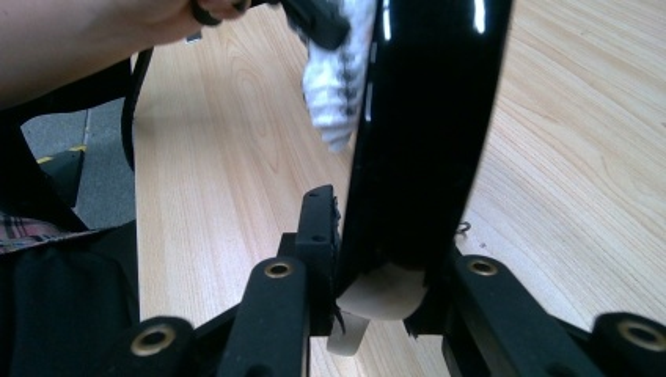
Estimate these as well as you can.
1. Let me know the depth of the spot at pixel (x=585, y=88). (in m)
0.299
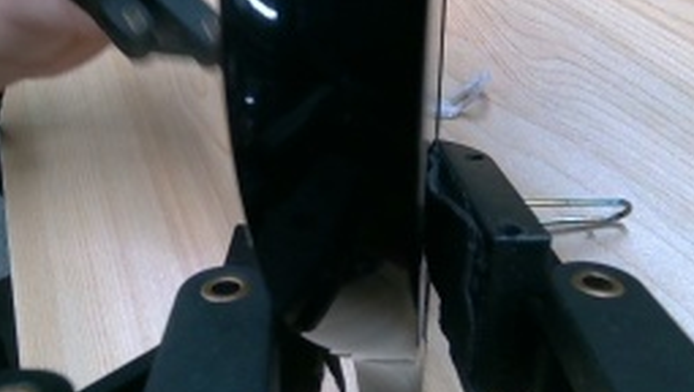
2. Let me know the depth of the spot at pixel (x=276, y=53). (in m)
0.050
